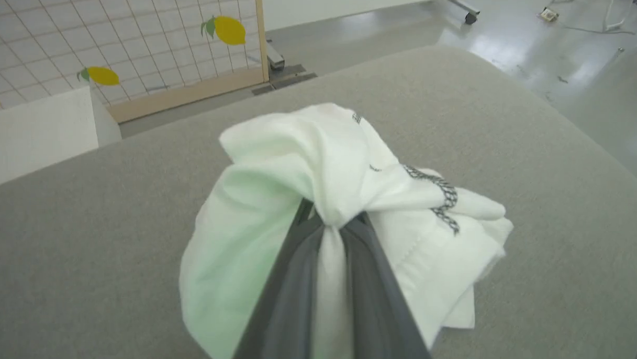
* **the spot at column 515, row 242-to-spot at column 135, row 121 depth gap (m):** 0.493
* **the spot at column 349, row 22 camera range (m):** 1.183
* **nearer the camera, the spot at column 428, row 142 or the spot at column 100, row 132:** spot at column 428, row 142
* **shallower of the spot at column 492, row 18 and the spot at column 148, row 319:** spot at column 148, row 319
* **dist the spot at column 100, row 132 to the spot at column 515, row 242 (m):** 0.777
